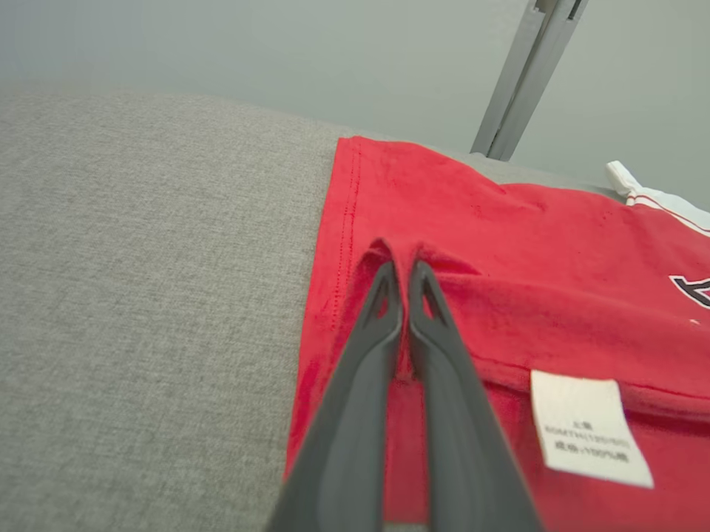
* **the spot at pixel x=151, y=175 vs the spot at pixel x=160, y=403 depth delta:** 8 centimeters
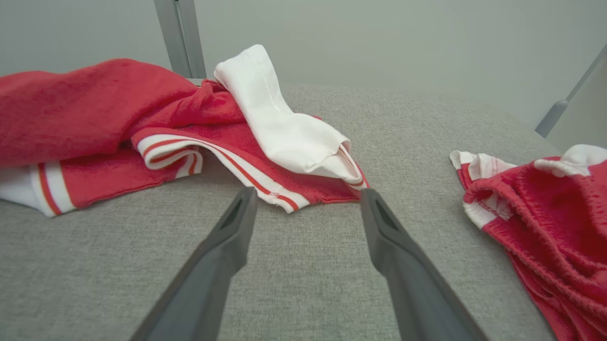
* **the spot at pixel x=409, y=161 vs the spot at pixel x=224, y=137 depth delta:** 3 centimeters
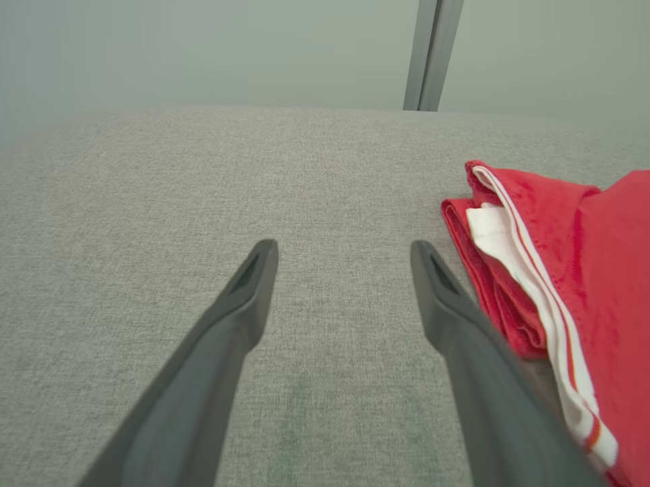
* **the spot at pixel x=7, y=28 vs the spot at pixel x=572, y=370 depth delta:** 41 centimeters
